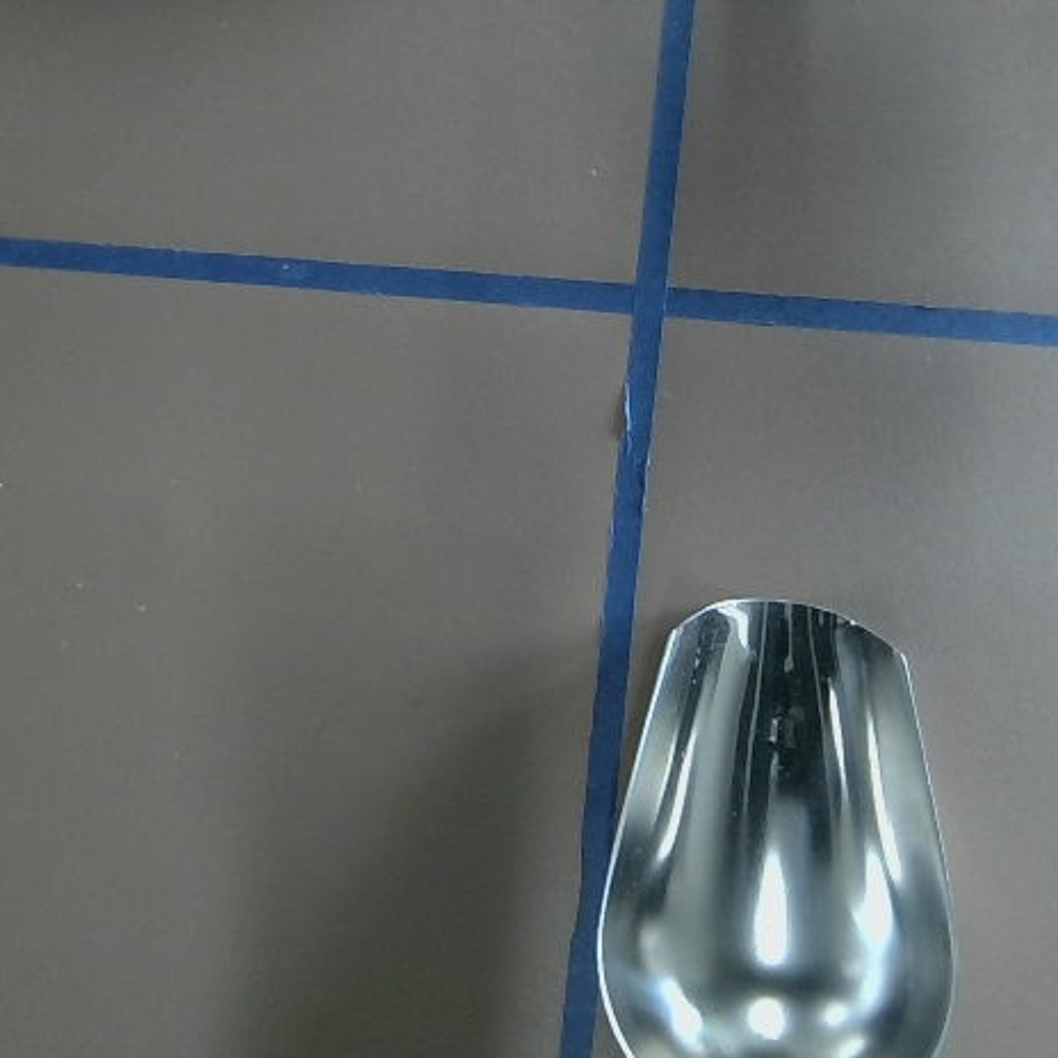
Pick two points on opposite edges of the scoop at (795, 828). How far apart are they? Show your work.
Actual size ≈ 9.4 cm
Edges: (616, 828), (938, 828)
Size in the image = 938 - 616 = 322 px
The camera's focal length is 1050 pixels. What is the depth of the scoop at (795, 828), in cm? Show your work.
Distance = focal length × actual size / size in the image = 1050 × 9.4 / 322 = 30.7 cm
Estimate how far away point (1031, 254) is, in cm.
34.1
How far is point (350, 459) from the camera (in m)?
0.353
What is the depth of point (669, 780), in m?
0.318
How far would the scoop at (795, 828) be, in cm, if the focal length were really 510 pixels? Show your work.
Distance = focal length × actual size / size in the image = 510 × 9.4 / 322 = 14.9 cm
